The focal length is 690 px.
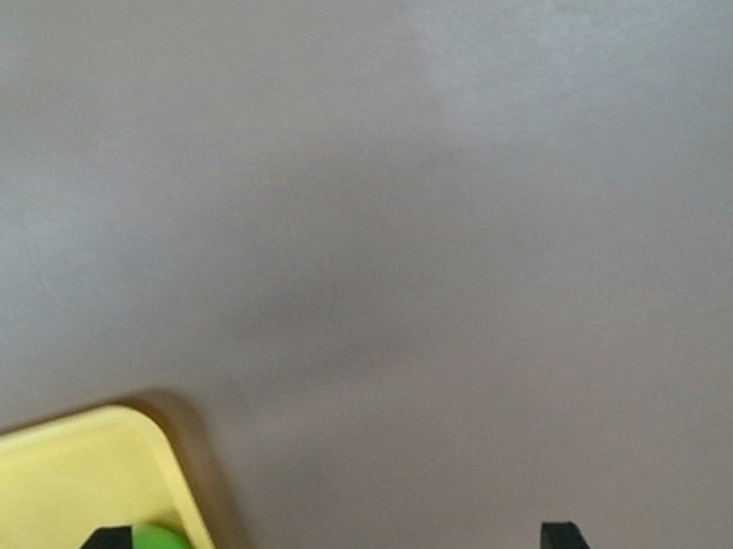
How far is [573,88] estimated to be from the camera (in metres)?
0.453

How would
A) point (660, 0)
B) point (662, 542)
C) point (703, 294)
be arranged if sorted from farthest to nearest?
1. point (662, 542)
2. point (703, 294)
3. point (660, 0)

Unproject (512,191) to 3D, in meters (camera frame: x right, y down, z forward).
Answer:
(0.101, -0.057, 0.473)

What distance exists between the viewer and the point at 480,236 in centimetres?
48.3

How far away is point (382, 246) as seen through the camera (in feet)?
1.619

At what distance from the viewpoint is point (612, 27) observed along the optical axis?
1.446ft

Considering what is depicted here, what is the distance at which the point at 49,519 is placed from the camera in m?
0.579

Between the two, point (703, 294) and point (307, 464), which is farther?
point (307, 464)

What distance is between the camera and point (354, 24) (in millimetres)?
459

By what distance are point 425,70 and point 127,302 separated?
278mm

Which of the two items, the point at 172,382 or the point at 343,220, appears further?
the point at 172,382

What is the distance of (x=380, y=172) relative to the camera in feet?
1.576

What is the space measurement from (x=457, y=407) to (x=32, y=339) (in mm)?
334

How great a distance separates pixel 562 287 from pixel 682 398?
0.402 ft

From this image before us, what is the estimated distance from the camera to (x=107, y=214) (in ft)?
1.678

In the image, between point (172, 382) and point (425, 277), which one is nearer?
point (425, 277)

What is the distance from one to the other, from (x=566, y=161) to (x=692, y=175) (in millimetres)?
85

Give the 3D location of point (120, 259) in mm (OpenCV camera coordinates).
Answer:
(-183, -11, 519)

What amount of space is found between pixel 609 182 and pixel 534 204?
0.170 feet

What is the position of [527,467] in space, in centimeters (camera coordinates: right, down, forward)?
(12.3, 14.8, 52.2)

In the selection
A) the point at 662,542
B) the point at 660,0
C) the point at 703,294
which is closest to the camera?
the point at 660,0

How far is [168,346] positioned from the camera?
0.532 meters

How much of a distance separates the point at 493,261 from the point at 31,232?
1.126ft
